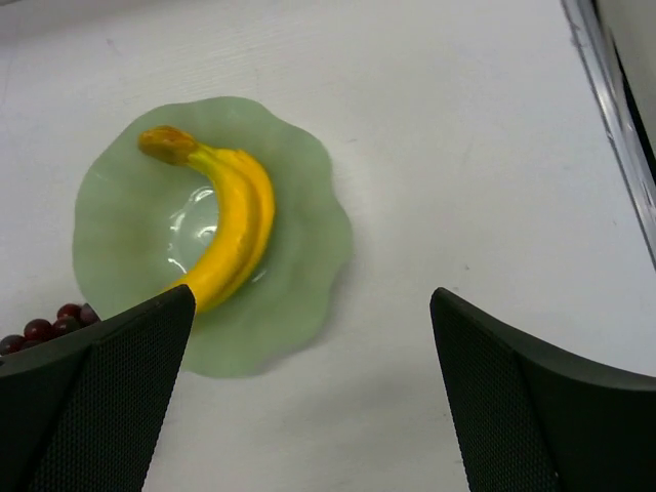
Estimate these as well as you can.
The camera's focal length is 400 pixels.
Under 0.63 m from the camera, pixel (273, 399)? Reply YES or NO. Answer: YES.
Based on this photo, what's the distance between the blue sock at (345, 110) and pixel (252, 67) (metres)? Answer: No blue sock visible.
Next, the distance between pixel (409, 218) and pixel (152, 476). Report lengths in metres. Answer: 0.34
